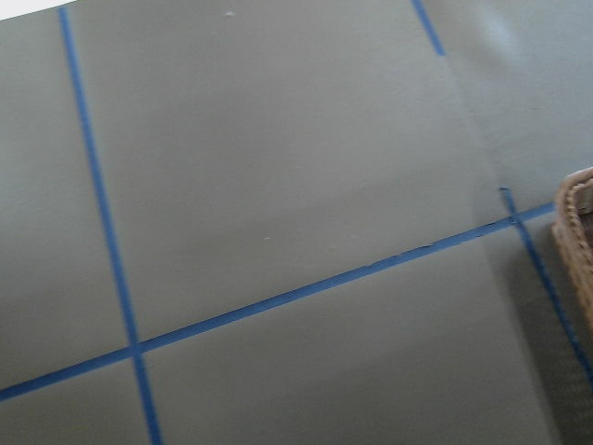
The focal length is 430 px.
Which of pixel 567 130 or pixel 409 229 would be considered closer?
pixel 409 229

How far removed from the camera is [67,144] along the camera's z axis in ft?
1.44

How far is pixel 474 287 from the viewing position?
0.42m

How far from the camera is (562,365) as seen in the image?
0.41 m

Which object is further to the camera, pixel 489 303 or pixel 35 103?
pixel 35 103

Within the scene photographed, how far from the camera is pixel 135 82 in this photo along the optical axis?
1.528ft

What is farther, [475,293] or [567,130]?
[567,130]

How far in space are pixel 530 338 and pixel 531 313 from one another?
23mm

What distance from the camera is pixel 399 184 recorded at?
0.46m

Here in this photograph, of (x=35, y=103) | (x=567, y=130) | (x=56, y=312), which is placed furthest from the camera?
(x=567, y=130)

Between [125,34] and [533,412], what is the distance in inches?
22.21

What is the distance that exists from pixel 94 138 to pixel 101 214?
0.08m

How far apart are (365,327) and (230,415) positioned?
0.15 m

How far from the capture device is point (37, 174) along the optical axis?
1.404 feet

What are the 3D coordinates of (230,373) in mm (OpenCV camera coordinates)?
(-60, 137, 394)

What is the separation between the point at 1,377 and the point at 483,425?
42.8cm

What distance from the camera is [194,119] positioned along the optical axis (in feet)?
1.51

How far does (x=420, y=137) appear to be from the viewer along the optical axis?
1.565 feet

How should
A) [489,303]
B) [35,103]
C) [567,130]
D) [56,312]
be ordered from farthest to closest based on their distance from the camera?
1. [567,130]
2. [35,103]
3. [489,303]
4. [56,312]

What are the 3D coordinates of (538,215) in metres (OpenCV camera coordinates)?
(0.255, -0.008, 0.456)

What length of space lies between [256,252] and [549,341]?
293 millimetres

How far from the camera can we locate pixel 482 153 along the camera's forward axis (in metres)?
0.48

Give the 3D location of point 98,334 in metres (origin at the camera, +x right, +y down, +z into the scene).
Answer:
(-0.179, 0.101, 0.392)
